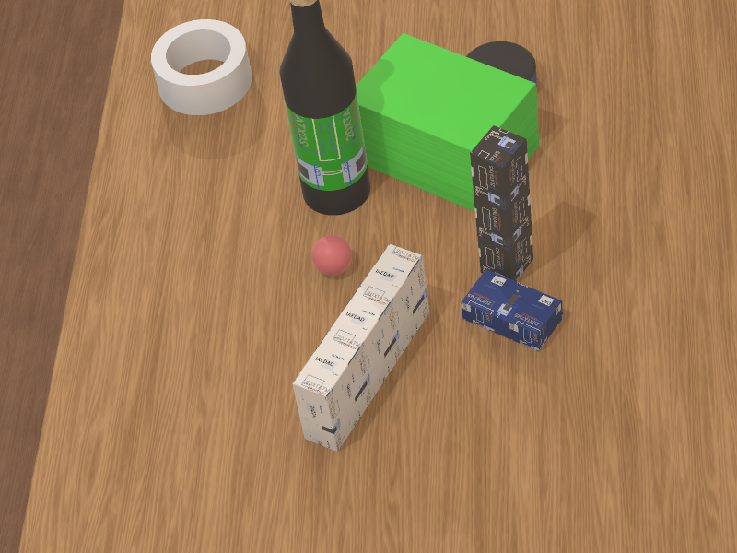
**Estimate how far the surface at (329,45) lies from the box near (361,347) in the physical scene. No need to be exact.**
0.3 meters

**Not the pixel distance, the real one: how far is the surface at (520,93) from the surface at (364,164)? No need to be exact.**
0.2 meters

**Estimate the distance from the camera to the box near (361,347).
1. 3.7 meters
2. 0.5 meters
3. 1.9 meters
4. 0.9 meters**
3

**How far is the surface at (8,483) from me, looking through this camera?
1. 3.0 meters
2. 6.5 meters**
1

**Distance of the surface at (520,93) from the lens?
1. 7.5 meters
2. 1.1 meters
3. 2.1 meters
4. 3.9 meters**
3

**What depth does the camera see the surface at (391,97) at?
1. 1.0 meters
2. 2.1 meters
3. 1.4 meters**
2

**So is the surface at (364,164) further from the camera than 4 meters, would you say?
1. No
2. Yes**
1

